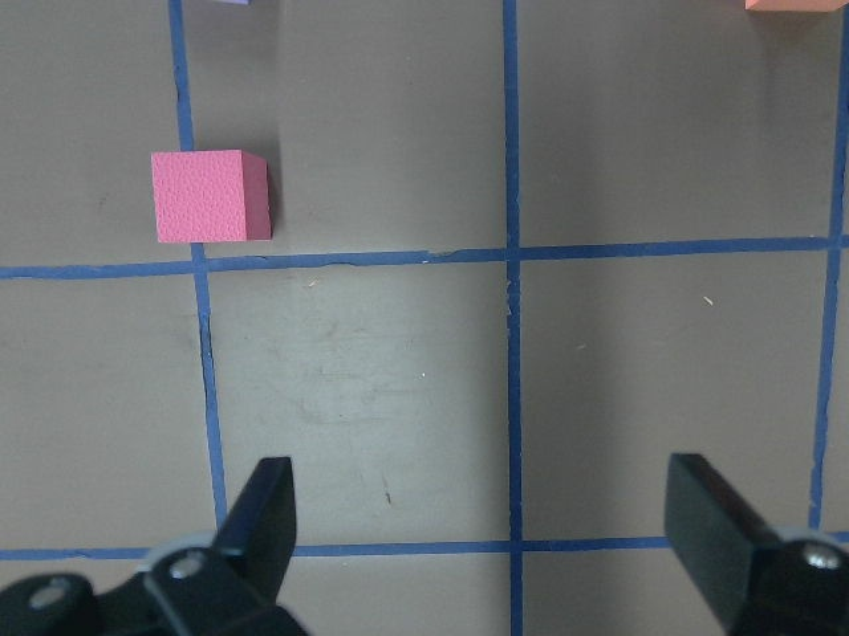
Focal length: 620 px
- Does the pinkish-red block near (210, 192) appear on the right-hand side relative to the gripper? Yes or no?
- No.
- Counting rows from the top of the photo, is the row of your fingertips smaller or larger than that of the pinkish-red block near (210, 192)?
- Larger.
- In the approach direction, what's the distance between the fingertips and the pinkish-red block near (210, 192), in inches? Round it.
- Roughly 10 inches.
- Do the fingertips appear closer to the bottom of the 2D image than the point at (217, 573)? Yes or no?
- No.
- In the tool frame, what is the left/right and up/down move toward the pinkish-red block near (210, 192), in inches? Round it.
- 7 inches left, 3 inches up.
